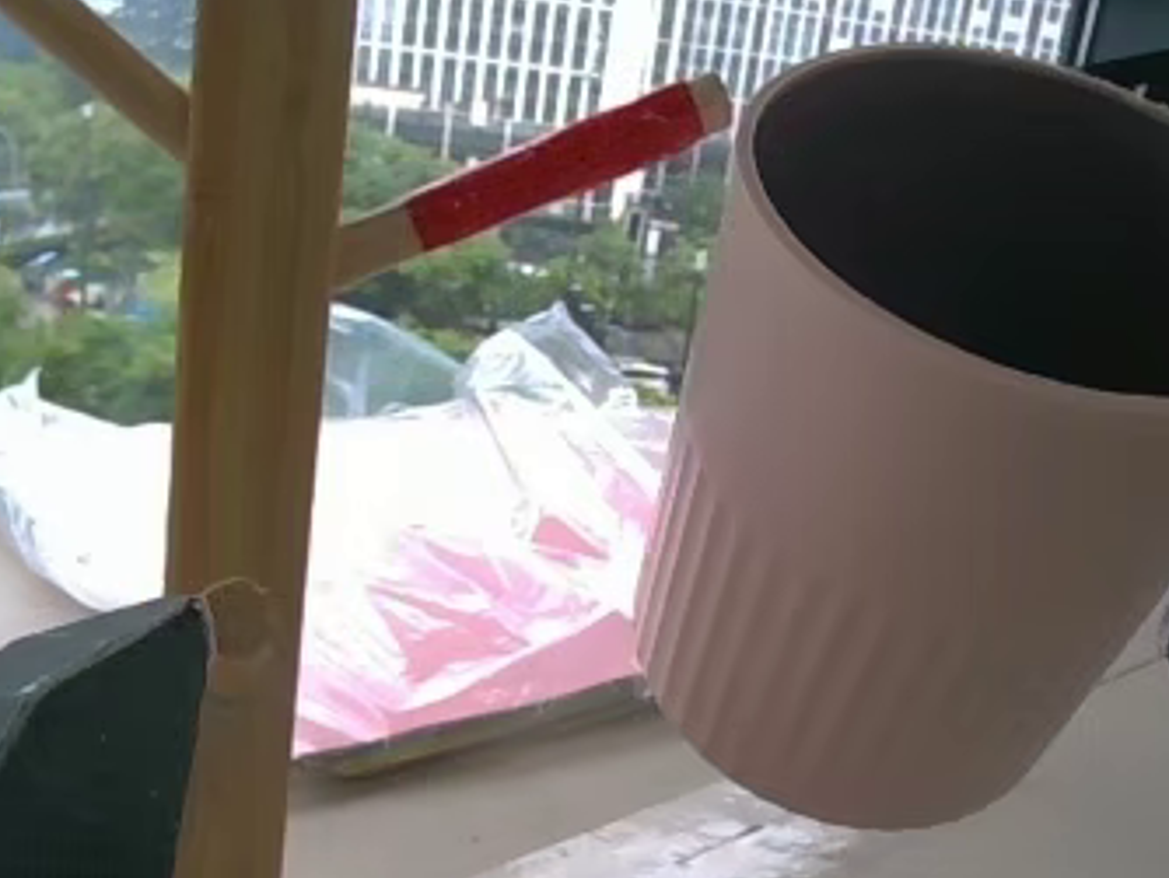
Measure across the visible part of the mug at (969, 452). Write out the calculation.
Physical span: about 7.6 cm
Edge pixels: (714, 258), (1160, 598)
Span in the image = sqrt((1160 - 714)^2 + (598 - 258)^2) = 561 px
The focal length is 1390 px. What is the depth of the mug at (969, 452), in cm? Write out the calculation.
Distance = focal length * physical span / span in the image = 1390 * 7.6 / 561 = 18.8 cm
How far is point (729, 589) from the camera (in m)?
0.204
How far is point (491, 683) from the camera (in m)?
0.465
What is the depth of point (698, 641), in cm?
21.7
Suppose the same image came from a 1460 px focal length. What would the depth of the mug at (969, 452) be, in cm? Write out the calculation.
Distance = focal length * physical span / span in the image = 1460 * 7.6 / 561 = 19.8 cm
